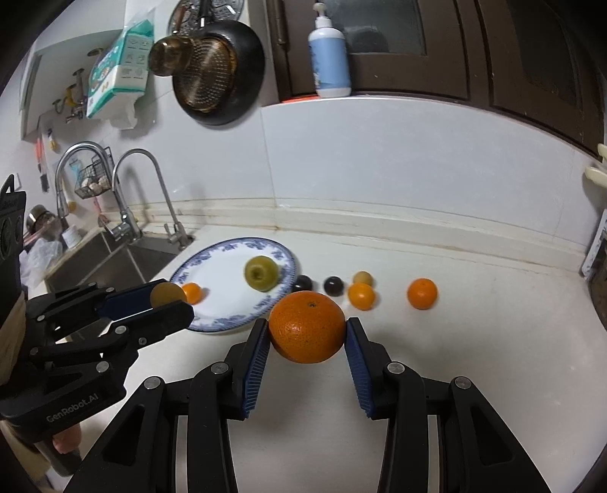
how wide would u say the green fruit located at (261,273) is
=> Around 0.048 m, I'd say.
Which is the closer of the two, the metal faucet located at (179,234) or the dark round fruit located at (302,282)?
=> the dark round fruit
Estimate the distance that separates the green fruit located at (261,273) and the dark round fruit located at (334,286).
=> Roughly 0.098 m.
